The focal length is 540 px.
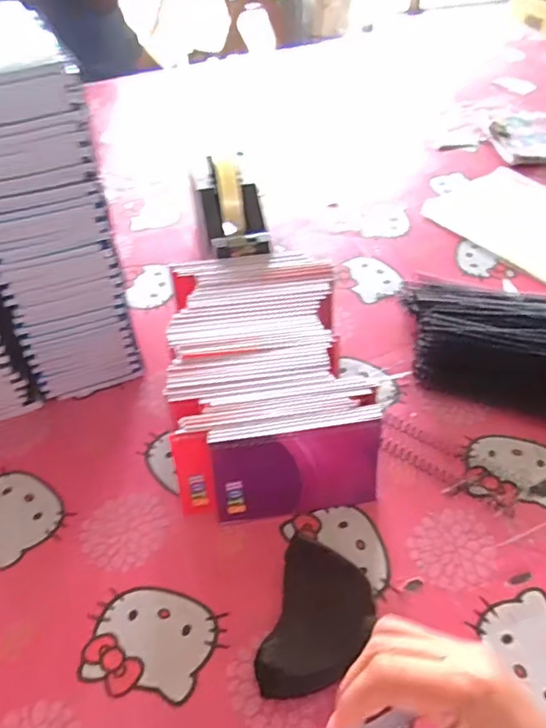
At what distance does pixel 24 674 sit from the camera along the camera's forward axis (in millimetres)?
363

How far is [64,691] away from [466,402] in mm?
397

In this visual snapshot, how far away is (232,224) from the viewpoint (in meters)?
0.562

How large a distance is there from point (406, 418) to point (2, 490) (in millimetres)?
354

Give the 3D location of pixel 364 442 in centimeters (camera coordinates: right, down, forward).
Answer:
(7.1, 6.0, 41.9)

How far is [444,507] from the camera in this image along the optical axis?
1.450 ft

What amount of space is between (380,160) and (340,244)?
250 millimetres

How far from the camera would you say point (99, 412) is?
1.673ft

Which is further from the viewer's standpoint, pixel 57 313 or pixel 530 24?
pixel 530 24

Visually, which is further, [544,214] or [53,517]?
[544,214]

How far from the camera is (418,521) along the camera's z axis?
0.434 metres

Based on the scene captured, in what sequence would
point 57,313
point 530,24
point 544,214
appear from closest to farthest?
point 57,313, point 544,214, point 530,24

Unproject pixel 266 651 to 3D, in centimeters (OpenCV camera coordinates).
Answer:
(-0.4, 19.0, 35.8)

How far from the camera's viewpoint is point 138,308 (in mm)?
603

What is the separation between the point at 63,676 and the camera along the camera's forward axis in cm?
36.1

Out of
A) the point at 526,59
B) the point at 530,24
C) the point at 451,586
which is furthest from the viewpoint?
the point at 530,24

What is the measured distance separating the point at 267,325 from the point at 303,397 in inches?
3.36

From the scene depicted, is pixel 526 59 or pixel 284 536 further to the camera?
pixel 526 59

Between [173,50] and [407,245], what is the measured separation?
6.972ft

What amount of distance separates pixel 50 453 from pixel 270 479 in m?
0.203

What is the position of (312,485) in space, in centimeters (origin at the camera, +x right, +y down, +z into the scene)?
(3.1, 9.6, 43.0)

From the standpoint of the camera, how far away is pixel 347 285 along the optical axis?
624 millimetres

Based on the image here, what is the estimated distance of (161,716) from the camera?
13.69 inches
